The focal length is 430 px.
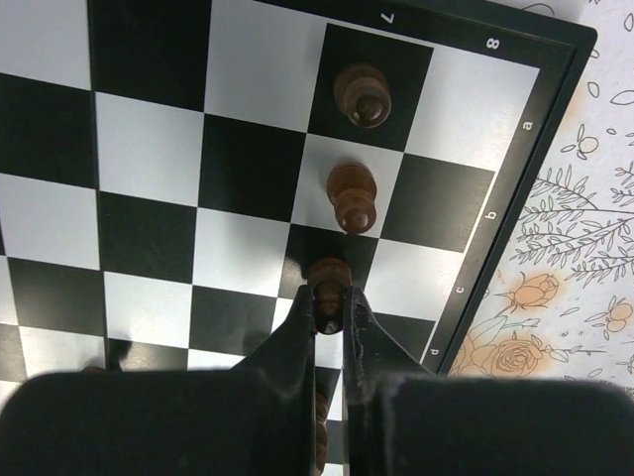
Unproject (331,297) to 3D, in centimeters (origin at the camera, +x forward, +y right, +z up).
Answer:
(13.0, 0.4, -1.8)

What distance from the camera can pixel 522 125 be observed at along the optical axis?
5.16 inches

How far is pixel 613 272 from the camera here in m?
0.176

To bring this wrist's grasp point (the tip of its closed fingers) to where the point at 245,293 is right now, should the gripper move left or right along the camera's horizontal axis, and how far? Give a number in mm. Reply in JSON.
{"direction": "left", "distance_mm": 32}

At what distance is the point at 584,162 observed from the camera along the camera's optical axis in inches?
6.03

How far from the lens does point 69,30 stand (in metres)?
0.121

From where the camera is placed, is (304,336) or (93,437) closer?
(93,437)

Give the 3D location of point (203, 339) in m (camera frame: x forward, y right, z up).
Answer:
(0.171, -0.045, -0.040)

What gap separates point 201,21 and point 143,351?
0.125 metres

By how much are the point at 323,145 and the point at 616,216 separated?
122mm

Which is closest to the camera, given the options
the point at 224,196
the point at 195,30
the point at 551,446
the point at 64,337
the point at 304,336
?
the point at 551,446

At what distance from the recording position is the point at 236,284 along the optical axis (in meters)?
0.159

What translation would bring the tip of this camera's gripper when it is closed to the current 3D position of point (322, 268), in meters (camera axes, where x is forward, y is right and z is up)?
(0.000, -0.004, 0.009)

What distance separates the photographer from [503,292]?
7.12 inches

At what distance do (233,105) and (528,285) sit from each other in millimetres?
139

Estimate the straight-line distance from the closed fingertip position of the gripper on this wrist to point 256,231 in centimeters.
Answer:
3.5

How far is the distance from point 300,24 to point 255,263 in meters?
0.079

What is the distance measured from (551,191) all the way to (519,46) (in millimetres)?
62

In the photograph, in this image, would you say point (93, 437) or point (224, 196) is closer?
point (93, 437)

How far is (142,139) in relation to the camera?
134 millimetres

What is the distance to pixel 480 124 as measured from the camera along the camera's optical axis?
0.131 m

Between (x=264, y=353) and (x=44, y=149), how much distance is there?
0.103 meters

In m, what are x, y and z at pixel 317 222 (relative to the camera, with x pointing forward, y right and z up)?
(0.147, 0.000, 0.005)

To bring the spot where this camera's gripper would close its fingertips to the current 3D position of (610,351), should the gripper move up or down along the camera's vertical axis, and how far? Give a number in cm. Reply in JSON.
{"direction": "down", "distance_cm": 3.4}

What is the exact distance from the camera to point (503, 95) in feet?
0.417

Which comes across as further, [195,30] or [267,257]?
[267,257]

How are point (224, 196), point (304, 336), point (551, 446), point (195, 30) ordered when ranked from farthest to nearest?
point (224, 196) → point (195, 30) → point (304, 336) → point (551, 446)
